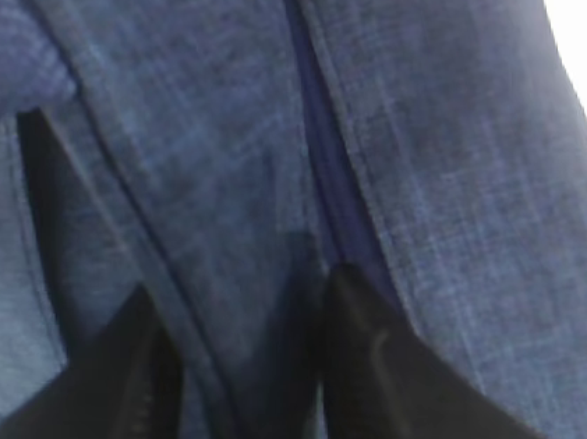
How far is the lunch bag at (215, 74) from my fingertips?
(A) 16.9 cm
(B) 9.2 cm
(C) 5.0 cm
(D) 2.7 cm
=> C
